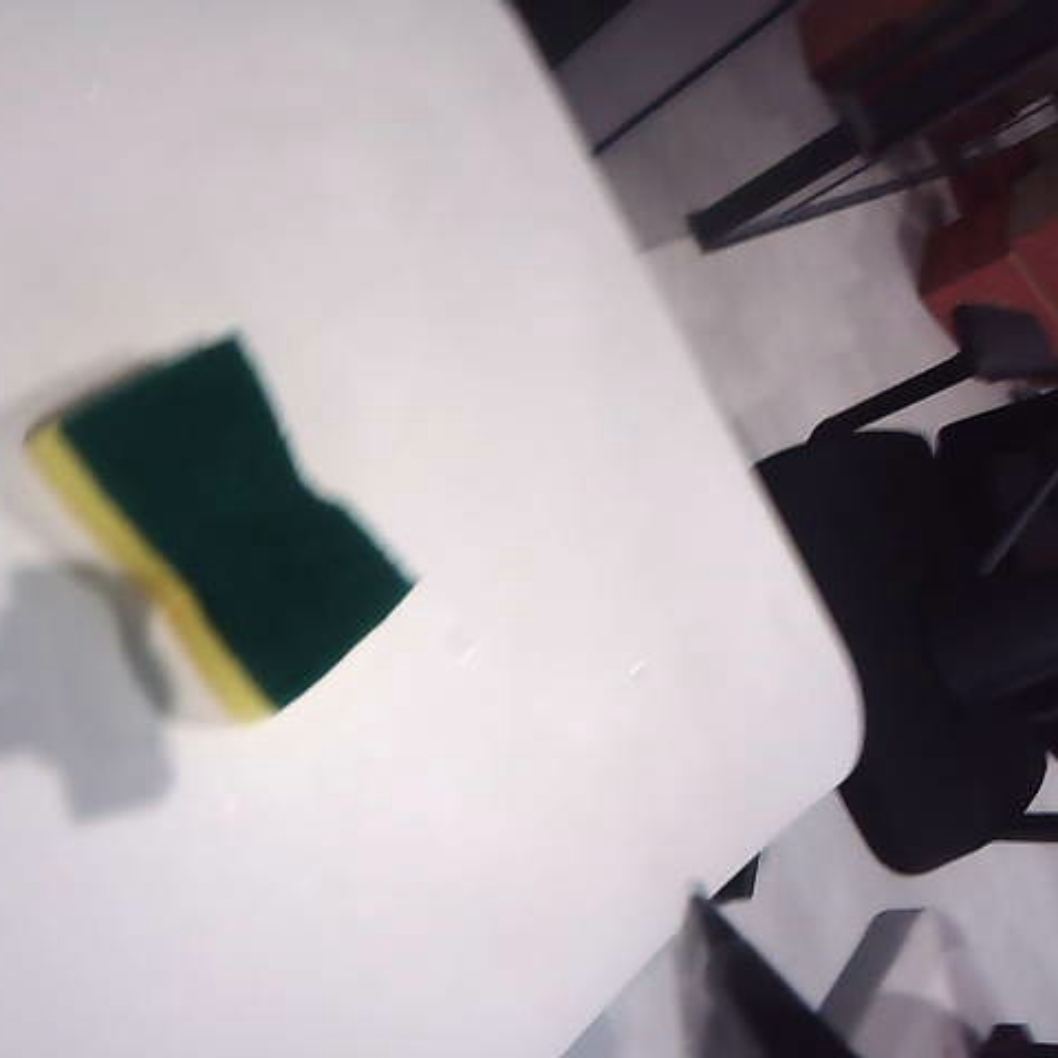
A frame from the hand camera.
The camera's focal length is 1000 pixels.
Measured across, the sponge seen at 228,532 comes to 2.4 in.
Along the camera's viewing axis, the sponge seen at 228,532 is 11.6 in out.
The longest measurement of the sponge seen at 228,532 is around 4.1 in.
